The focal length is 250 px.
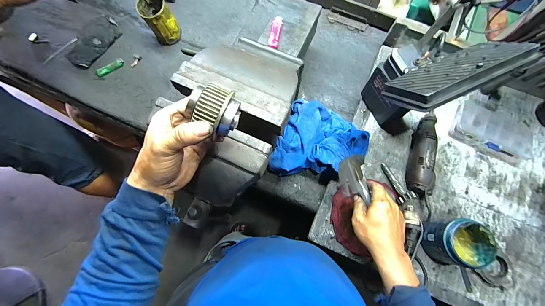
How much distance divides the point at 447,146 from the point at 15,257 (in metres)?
2.152

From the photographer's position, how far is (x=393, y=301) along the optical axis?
1.256 ft

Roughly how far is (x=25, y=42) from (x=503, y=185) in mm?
1384

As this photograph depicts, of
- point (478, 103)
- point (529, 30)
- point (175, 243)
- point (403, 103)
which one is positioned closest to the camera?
point (403, 103)

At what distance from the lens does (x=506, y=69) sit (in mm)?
376

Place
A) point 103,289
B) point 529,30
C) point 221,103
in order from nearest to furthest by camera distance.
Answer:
point 221,103, point 103,289, point 529,30

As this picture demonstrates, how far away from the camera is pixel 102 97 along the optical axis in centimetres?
69.3

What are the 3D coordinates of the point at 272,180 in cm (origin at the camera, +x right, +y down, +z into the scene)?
(-0.1, 7.1, 63.0)

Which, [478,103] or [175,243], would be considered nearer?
[478,103]

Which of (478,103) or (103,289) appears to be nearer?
(103,289)

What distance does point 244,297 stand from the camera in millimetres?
290

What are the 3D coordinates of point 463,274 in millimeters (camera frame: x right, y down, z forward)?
(427, 271, 549)

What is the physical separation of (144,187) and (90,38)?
0.680m

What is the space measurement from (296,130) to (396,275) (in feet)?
1.095

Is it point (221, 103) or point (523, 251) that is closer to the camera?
point (221, 103)

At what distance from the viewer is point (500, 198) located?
589mm

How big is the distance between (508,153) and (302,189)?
50.1 centimetres

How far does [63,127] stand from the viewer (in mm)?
864

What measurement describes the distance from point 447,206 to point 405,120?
231 millimetres

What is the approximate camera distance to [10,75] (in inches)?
29.85

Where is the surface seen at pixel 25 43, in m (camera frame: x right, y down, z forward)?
(-0.747, -0.332, 0.744)

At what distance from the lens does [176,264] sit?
1334 millimetres

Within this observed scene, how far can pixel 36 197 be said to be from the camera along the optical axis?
1.485m
